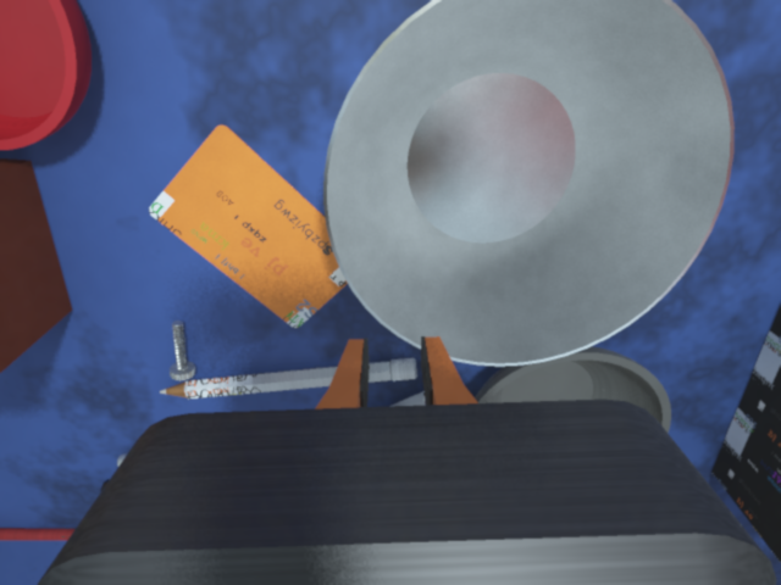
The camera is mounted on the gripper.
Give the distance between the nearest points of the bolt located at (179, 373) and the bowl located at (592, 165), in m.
0.110

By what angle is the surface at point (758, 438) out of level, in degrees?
90

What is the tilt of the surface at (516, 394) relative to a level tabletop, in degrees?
0

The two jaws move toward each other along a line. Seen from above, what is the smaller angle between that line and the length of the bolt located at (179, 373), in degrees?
81

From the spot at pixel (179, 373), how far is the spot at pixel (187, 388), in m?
0.011

